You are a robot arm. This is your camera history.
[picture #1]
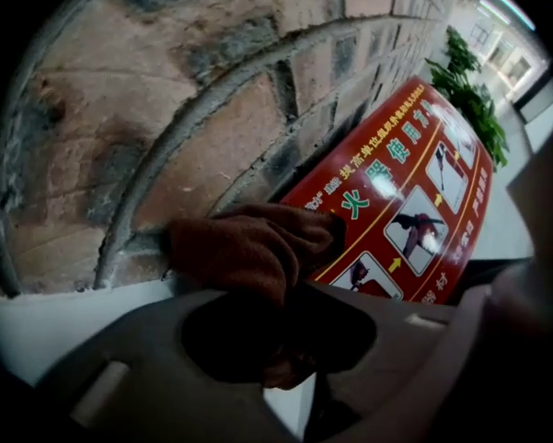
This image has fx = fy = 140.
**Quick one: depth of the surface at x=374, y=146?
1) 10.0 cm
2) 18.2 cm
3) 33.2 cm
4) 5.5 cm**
1

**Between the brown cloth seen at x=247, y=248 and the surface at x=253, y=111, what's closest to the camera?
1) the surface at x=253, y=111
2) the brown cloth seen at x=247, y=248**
1

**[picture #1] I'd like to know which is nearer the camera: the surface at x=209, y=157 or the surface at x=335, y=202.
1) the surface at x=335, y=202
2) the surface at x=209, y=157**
2

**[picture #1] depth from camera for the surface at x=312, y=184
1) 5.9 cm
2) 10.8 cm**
2

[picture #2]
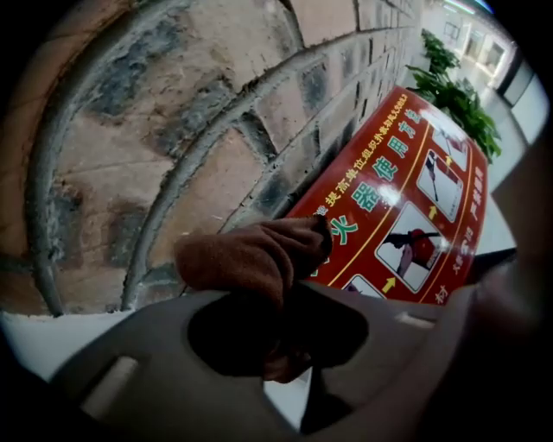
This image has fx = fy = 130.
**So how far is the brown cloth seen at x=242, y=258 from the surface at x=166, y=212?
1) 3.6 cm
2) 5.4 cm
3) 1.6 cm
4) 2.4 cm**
2

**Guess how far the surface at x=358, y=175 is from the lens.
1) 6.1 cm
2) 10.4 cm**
2

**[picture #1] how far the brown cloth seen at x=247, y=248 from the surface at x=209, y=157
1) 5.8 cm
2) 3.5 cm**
1

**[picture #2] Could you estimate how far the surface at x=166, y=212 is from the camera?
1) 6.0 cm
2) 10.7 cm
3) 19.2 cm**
1

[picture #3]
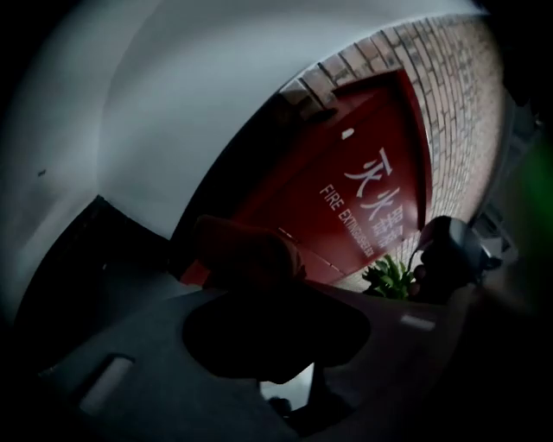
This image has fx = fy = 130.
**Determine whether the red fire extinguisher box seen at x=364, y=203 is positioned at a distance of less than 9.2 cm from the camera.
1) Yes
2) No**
2

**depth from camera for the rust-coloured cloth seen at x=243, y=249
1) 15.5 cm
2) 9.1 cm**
2

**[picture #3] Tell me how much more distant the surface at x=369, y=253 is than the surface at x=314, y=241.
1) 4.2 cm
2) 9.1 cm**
1

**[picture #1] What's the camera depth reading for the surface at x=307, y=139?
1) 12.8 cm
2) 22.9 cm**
1

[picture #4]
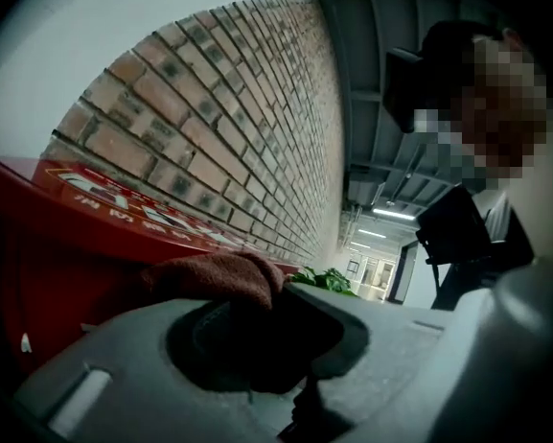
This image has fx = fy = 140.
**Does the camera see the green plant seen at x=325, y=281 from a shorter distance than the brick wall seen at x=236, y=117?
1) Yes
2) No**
2

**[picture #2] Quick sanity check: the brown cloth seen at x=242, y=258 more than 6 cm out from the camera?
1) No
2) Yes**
2

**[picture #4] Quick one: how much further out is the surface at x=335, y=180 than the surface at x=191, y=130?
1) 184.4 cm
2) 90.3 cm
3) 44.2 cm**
1

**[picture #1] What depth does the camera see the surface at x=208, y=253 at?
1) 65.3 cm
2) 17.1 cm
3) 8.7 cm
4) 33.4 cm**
3

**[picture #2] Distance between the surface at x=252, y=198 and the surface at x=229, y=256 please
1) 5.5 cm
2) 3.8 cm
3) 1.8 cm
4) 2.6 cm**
1

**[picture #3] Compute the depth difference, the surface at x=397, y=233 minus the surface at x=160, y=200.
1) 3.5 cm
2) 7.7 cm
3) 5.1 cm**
3

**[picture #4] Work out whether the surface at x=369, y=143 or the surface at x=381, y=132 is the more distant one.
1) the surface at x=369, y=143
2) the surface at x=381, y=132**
1

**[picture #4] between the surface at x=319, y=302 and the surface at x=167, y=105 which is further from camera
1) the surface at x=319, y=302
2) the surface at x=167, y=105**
2

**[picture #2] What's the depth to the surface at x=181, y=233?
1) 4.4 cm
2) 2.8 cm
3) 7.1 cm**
3

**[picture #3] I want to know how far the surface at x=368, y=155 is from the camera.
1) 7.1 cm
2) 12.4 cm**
2

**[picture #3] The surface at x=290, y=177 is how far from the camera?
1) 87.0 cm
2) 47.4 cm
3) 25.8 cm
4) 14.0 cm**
4

